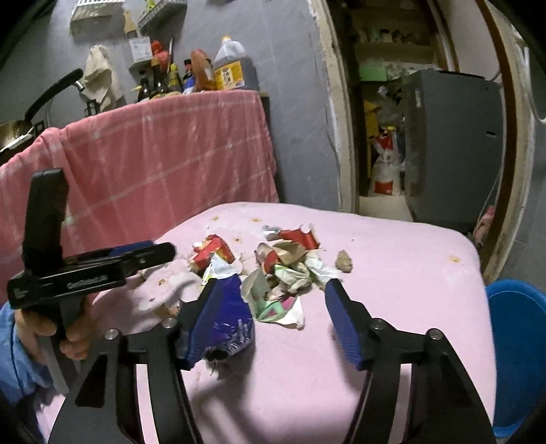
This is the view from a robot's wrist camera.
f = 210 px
Question: In this image, is the pink floral cloth-covered table at 392,259 over 10 cm away from the camera?
Answer: yes

Question: Along the viewing direction, how far away is pixel 303,244?
Answer: 19.3 cm

Question: depth from camera for the torn blue foil packet at 232,317
Answer: 14.9 cm

